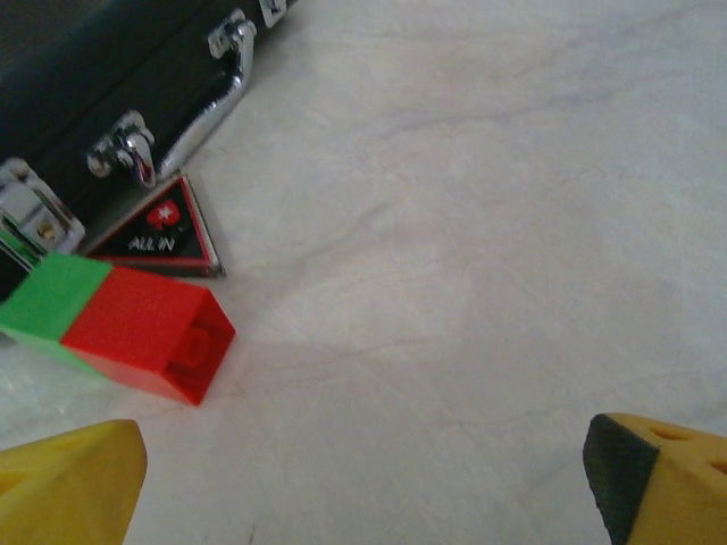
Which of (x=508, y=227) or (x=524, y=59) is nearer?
(x=508, y=227)

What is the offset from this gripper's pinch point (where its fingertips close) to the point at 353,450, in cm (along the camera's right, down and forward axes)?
(-0.3, 2.3, 5.3)

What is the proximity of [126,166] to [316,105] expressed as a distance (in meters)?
0.11

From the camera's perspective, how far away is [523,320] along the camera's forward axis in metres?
0.17

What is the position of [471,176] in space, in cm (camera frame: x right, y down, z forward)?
(5.4, -4.7, 21.3)

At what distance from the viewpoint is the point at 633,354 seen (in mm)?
157

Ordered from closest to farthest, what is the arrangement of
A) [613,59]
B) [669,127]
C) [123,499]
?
[123,499], [669,127], [613,59]

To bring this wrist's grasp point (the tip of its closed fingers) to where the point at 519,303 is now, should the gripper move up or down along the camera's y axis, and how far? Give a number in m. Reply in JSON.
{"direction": "up", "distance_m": 0.024}

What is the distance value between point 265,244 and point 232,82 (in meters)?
0.12

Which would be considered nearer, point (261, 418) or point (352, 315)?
point (261, 418)

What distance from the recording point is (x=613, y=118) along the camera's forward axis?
23.0cm

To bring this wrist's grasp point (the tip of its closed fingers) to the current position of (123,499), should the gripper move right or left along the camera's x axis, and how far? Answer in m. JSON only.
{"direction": "left", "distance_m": 0.048}

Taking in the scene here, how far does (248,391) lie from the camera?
16.0 cm

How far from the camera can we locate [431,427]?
0.15 meters

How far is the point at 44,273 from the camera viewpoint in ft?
0.52

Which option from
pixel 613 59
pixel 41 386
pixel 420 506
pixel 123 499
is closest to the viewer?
pixel 123 499

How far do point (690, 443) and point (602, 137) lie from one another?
18.9 cm

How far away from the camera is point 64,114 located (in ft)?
0.56

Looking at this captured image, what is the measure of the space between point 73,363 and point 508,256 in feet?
0.57

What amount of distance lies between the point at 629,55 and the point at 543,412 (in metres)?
0.23

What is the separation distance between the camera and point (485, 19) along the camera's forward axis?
29.4 centimetres

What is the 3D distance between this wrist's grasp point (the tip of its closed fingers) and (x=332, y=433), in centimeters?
6.1

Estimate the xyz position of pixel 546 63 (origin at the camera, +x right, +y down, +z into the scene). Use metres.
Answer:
(0.112, -0.125, 0.262)

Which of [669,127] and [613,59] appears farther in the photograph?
[613,59]

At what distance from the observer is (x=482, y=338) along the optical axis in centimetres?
16.5

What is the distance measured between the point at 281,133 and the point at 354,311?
119mm

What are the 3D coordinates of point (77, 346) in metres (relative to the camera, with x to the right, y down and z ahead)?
(-0.088, 0.023, 0.139)
